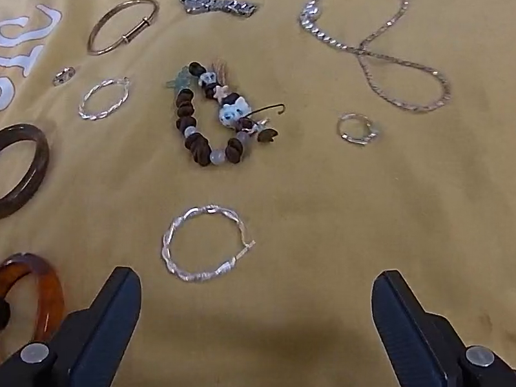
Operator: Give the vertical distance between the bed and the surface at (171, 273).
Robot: Approximately 0.000m
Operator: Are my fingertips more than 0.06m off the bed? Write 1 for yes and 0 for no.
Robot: 0
